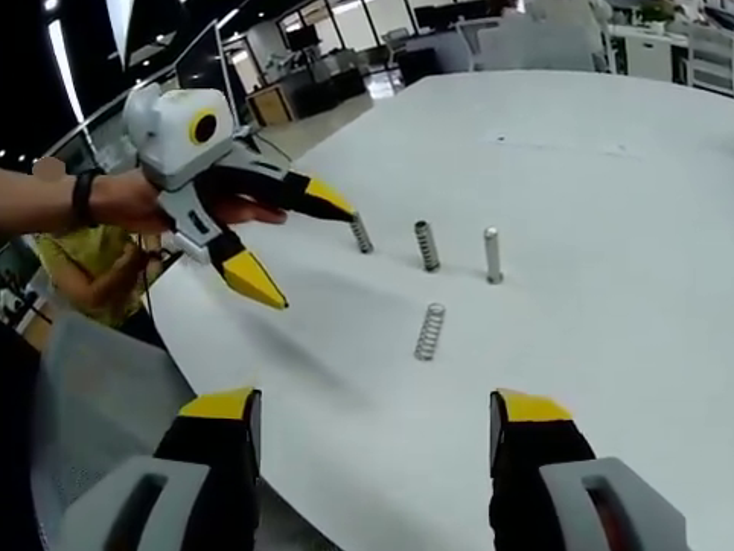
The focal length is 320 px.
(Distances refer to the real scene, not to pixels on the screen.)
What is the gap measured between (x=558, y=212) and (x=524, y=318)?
0.159 metres

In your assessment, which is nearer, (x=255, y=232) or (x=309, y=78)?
(x=255, y=232)

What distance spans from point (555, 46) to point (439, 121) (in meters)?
0.746

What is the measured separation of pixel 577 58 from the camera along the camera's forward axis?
792mm

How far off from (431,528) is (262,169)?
0.303 meters

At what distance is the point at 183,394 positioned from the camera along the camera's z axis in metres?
0.362

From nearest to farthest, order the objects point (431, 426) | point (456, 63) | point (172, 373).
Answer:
1. point (431, 426)
2. point (172, 373)
3. point (456, 63)

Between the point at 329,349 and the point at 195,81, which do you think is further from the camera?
the point at 195,81

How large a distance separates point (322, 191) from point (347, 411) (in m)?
0.185

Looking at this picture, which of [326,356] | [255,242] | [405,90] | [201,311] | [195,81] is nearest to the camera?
[326,356]

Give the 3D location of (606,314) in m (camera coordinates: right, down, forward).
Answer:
(0.206, 0.037, 0.222)

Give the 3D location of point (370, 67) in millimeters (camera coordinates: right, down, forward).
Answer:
(59, -3565, 4733)

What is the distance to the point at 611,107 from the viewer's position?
47.8 centimetres

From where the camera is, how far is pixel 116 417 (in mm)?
244

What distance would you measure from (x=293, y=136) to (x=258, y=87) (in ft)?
6.519

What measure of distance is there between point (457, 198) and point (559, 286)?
0.199 m

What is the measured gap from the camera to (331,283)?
0.376 meters

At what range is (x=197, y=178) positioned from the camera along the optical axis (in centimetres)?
22.8

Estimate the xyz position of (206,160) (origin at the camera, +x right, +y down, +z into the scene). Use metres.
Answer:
(-0.130, -0.090, 0.225)

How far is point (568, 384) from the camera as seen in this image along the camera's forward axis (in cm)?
19.9

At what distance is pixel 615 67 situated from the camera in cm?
154.4

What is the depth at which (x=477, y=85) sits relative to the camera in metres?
0.796

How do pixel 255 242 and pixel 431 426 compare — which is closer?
pixel 431 426
